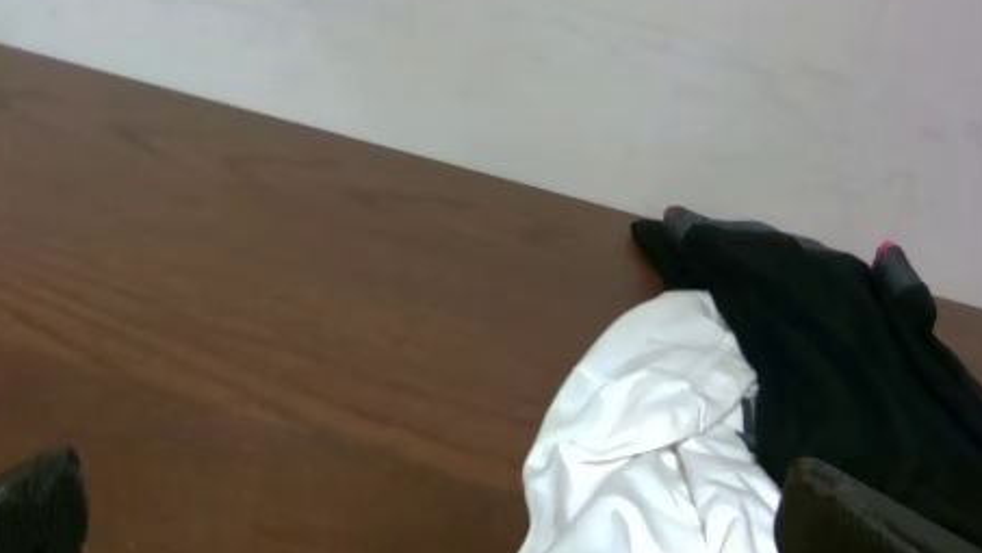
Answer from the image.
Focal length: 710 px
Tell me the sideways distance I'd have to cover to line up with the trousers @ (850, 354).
24.3 centimetres to the right
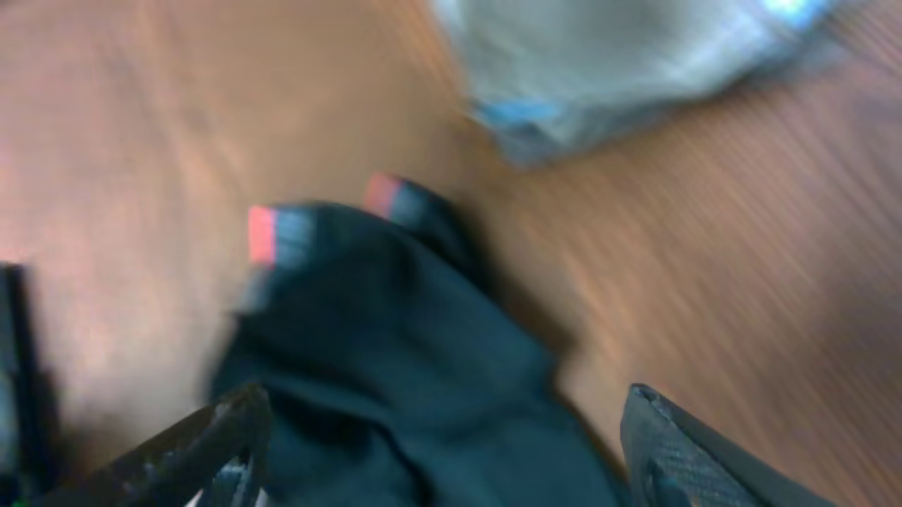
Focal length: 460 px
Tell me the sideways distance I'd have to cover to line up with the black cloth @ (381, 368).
3.8 centimetres to the left
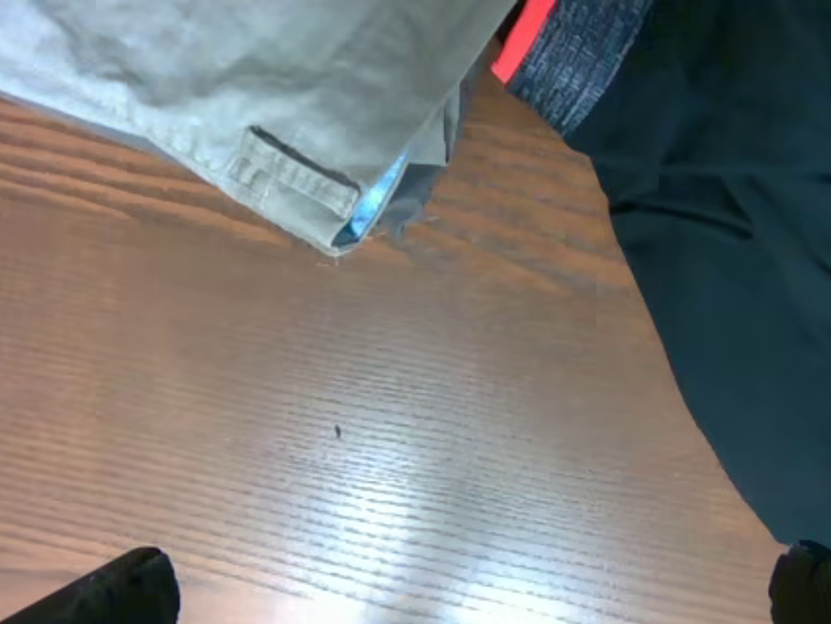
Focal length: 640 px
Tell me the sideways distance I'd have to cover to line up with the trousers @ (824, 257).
16.5 centimetres to the right
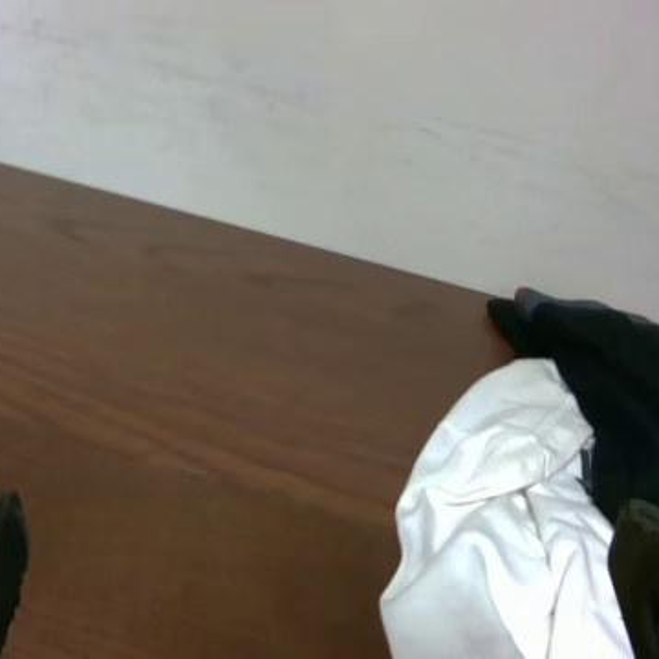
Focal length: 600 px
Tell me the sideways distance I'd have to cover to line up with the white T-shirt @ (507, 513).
9.9 centimetres to the right
